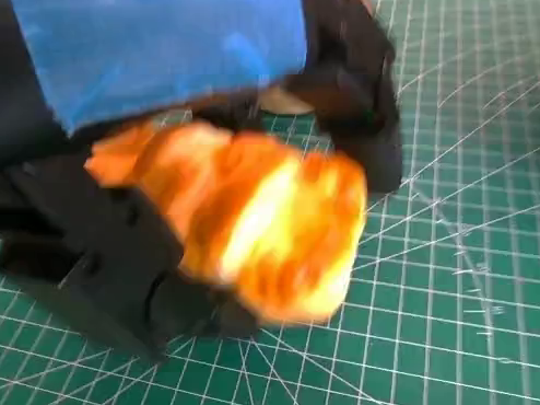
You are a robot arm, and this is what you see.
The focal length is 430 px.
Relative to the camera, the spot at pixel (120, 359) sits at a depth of 15.2 cm.
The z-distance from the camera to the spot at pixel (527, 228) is 15.5 cm.
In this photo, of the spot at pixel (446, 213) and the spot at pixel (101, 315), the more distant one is the spot at pixel (446, 213).
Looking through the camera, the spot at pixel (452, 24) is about 23.6 cm away.
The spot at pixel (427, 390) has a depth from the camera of 13.0 cm.
